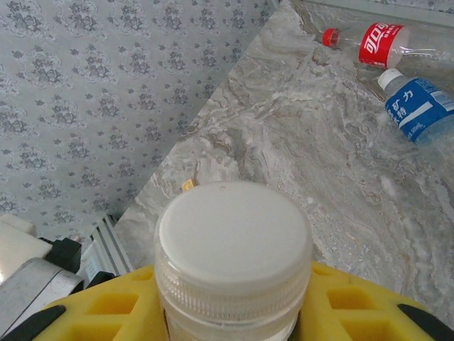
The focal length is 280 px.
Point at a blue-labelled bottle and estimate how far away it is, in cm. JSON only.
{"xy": [420, 108], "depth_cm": 34.8}
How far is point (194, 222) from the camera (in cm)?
7.0
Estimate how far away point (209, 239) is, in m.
0.07
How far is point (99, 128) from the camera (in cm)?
61.1
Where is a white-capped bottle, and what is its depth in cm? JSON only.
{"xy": [234, 239], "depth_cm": 6.6}
